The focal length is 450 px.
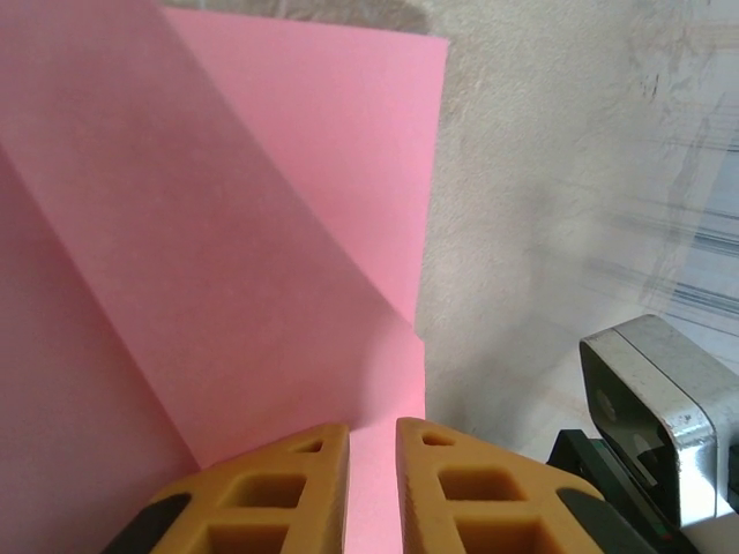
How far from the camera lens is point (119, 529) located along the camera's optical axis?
0.228 ft

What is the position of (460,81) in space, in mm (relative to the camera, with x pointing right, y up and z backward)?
(20, 41, -96)

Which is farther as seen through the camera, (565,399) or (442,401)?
(565,399)

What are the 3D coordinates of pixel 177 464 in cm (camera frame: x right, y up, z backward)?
(-3.1, -3.1, -7.3)

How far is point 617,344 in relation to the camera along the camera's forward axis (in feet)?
0.422

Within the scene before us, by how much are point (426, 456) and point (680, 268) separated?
0.570m

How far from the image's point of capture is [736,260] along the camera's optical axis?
0.521 metres

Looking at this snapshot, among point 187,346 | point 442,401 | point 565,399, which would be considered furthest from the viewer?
point 565,399

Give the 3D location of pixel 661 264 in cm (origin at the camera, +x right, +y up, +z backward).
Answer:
(26.1, 0.8, -39.3)

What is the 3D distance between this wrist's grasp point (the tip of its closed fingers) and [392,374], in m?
0.019

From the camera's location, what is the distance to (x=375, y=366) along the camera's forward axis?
103 mm

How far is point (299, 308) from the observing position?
8.0cm

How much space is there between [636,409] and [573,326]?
0.120 m

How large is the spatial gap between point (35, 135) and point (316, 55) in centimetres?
4.0

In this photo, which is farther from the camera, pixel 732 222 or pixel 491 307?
pixel 732 222

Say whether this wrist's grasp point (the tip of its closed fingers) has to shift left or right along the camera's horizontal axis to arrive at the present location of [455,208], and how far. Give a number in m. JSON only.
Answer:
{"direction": "right", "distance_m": 0.022}

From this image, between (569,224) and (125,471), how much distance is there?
170 mm

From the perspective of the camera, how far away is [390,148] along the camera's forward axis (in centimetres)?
8.7

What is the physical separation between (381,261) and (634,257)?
267 mm

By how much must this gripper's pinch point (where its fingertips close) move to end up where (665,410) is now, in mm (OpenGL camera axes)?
(73, 1, -15)

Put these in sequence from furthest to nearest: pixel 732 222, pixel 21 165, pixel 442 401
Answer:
pixel 732 222
pixel 442 401
pixel 21 165

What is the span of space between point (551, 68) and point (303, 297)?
99 mm

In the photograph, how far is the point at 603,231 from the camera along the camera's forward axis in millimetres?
218

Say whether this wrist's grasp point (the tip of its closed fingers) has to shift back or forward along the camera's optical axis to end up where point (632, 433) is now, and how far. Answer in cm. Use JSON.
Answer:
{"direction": "forward", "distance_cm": 3.6}

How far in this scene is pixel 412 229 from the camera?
0.100m

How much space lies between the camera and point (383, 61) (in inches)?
3.09

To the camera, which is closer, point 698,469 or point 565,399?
point 698,469
